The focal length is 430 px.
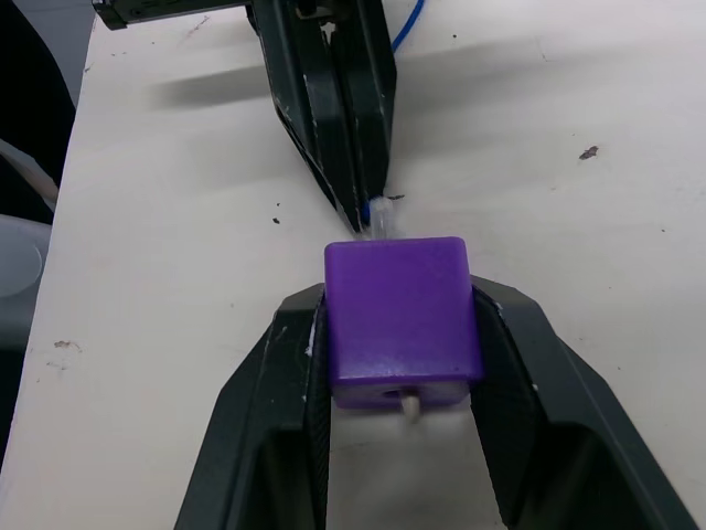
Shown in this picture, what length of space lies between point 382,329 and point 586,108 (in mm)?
114

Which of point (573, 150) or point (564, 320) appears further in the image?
point (573, 150)

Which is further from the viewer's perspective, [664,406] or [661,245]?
[661,245]

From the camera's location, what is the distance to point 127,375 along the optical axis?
0.10 meters

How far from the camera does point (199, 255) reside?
12.0cm

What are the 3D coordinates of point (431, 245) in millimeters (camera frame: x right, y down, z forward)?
(16, -3, 87)

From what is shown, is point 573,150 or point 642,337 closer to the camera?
point 642,337

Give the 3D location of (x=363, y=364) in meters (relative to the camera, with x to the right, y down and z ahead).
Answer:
(0.002, 0.018, 0.077)

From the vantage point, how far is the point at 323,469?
0.07 metres

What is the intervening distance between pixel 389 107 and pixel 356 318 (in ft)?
0.20

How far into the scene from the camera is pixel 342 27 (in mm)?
115

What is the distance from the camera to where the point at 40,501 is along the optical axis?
92mm

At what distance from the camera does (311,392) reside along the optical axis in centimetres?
6.3

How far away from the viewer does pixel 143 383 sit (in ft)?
0.34

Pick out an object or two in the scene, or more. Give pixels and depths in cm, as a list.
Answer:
- purple block (402, 319): 8.0 cm

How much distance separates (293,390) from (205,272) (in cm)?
6.6

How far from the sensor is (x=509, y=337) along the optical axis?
0.07 meters
